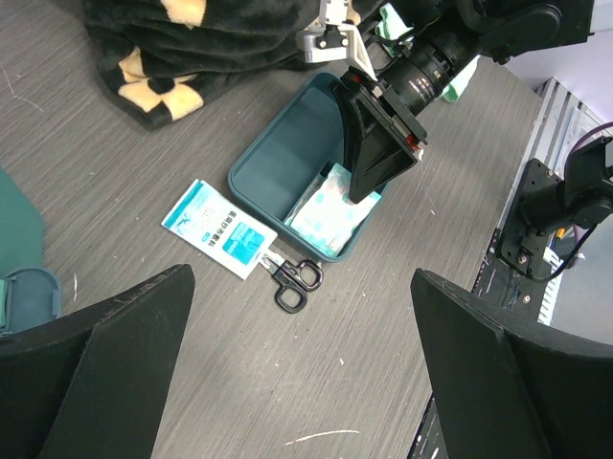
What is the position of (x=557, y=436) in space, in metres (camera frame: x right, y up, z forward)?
(0.045, -0.037, 0.067)

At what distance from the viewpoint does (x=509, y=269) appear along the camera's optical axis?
0.519 metres

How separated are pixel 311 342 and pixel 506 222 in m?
0.344

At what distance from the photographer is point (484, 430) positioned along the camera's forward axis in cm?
9.0

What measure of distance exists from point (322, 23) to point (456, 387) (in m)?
0.303

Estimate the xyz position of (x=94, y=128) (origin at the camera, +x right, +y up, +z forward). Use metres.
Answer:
(-0.218, 0.106, 0.383)

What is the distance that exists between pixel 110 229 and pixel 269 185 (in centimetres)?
17.1

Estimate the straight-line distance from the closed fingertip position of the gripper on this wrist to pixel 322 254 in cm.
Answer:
25.0

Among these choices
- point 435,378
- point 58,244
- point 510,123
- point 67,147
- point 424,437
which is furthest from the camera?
point 510,123

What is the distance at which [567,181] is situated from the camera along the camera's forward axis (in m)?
0.469

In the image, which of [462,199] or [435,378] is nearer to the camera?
[435,378]

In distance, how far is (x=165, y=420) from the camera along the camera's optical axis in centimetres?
33.1

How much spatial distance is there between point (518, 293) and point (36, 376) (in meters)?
0.560

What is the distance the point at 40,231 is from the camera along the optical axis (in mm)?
328

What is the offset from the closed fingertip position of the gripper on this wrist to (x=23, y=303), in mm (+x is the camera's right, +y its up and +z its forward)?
(-175, -29, 84)

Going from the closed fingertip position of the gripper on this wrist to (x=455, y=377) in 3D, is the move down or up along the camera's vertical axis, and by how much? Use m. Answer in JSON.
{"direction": "down", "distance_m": 0.025}

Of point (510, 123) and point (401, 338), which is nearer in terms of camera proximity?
point (401, 338)

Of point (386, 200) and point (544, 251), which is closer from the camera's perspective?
point (386, 200)

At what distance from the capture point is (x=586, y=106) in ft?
2.291

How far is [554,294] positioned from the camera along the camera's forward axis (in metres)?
0.533

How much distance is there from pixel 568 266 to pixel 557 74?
36.9cm

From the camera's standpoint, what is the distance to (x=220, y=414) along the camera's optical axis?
348mm

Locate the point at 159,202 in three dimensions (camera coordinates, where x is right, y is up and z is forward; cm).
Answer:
(-15.1, 3.0, 38.5)

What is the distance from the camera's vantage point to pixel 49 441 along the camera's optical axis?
70mm

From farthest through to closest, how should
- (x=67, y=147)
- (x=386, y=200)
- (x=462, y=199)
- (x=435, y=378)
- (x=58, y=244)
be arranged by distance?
(x=462, y=199) → (x=386, y=200) → (x=67, y=147) → (x=58, y=244) → (x=435, y=378)

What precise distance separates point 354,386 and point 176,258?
0.229 meters

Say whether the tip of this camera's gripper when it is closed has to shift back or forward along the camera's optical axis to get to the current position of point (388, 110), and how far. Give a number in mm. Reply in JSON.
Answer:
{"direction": "forward", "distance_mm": 197}
